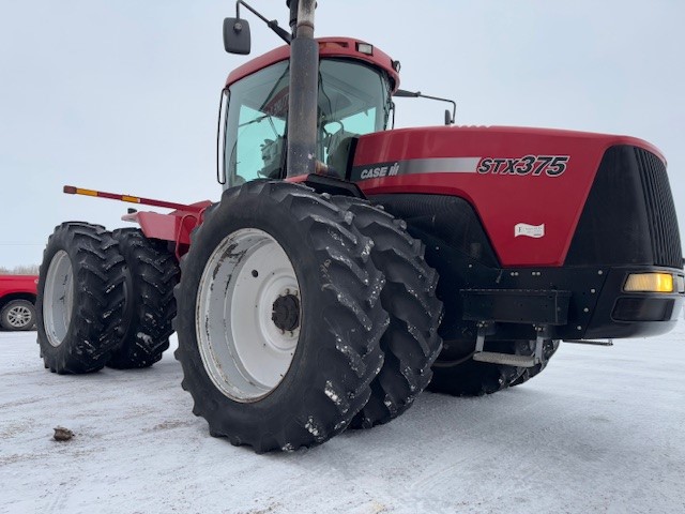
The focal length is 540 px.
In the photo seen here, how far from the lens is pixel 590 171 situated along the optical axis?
246cm

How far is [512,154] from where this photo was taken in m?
2.65

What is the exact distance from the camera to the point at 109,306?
431 centimetres

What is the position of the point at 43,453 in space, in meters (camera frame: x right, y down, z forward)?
(-1.30, 0.86, 2.38)

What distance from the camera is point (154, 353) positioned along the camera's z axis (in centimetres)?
473

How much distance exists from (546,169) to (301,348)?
1405mm

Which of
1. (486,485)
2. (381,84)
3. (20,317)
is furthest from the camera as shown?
(20,317)

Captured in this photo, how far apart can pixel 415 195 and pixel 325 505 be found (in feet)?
5.42

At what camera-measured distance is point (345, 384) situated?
2.16 m

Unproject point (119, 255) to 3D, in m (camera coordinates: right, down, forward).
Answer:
(-1.85, -0.01, 4.51)

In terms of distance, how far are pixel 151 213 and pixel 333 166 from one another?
2.04 metres

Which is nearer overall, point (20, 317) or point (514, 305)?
point (514, 305)

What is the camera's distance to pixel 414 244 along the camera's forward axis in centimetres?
255

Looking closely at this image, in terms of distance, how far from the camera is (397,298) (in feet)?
7.82

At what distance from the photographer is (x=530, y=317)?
247 centimetres

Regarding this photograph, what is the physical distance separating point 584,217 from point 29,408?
325cm

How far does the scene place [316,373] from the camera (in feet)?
7.19

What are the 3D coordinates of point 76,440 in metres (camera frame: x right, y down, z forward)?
(-1.26, 0.87, 2.58)

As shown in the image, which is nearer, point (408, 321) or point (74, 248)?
point (408, 321)

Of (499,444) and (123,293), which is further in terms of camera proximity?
(123,293)

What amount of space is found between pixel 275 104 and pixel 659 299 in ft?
8.49

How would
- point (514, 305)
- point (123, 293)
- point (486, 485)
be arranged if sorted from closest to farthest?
point (486, 485) → point (514, 305) → point (123, 293)

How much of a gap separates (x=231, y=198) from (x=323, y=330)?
37.7 inches
